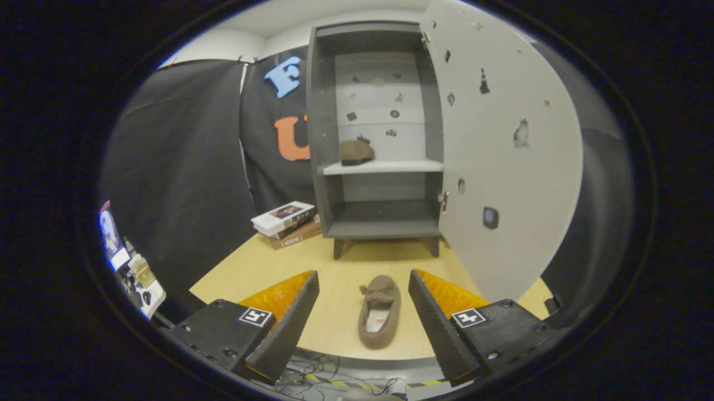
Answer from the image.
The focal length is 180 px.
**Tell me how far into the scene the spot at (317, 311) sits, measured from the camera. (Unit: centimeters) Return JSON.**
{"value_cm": 20}

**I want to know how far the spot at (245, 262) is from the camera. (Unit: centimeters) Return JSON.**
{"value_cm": 32}

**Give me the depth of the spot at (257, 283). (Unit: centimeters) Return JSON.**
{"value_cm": 25}

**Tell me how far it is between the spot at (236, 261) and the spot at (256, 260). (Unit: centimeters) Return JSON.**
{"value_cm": 6}

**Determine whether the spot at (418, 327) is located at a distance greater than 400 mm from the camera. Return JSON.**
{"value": false}

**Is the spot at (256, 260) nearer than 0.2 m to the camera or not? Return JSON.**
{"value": false}

